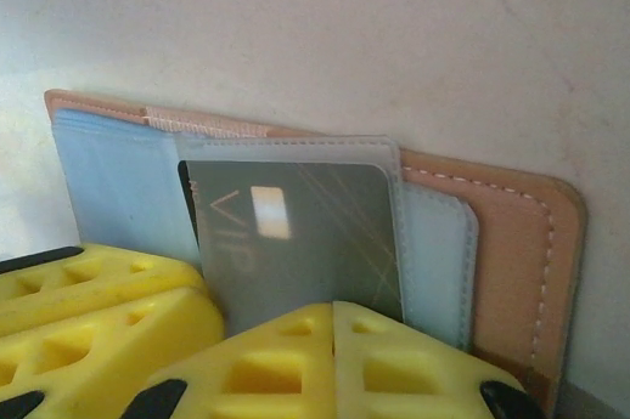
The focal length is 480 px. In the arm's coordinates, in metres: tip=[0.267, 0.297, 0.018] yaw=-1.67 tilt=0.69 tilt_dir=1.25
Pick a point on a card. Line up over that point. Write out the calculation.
Card: pixel (305, 225)
Spot straight below the gripper: (353, 313)
Error right in the picture: about -0.007 m
Error up in the picture: about 0.020 m
Picture right, in the arm's axes = (cos(yaw), sin(yaw)) = (cos(-1.67), sin(-1.67)) = (-0.099, -0.995)
Picture up, in the arm's axes = (-sin(yaw), cos(yaw)) = (0.995, -0.099)
Move = error right * picture right + error up * picture up = -0.007 * (-0.099, -0.995) + 0.020 * (0.995, -0.099) = (0.021, 0.005) m
Goal = tip + move = (0.267, 0.297) + (0.021, 0.005) = (0.288, 0.302) m
Length of the move = sqrt(0.021^2 + 0.005^2) = 0.022 m
Already lined up (within 0.02 m)? 0.022 >= 0.02, so no
